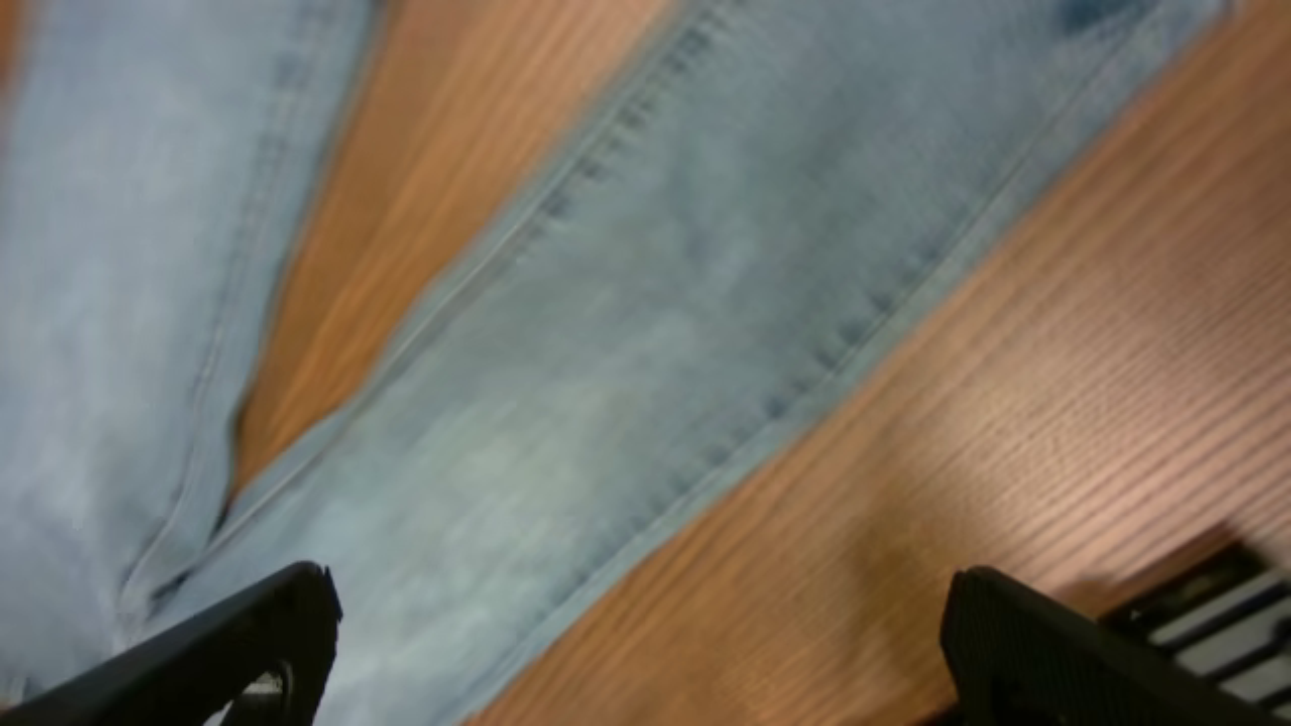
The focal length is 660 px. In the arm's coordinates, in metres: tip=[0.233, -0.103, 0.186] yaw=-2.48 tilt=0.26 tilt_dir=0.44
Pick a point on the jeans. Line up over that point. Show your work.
Jeans: pixel (828, 140)
Where the gripper would land: (761, 279)
Error right in the image ≈ 0.022 m
Error up in the image ≈ 0.055 m
Image right, in the arm's axes = (cos(yaw), sin(yaw)) = (cos(-2.48), sin(-2.48)) = (-0.789, -0.614)
Image up, in the arm's axes = (-sin(yaw), cos(yaw)) = (0.614, -0.789)
Move = error right × image right + error up × image up = 0.022 × (-0.789, -0.614) + 0.055 × (0.614, -0.789) = (0.016, -0.057) m
New position = tip + move = (0.233, -0.103) + (0.016, -0.057) = (0.249, -0.160) m
Length of the move = √(0.016² + (-0.057)²) = 0.059 m
Lined up before the move (within 0.02 m)? 0.059 ≥ 0.02, so no
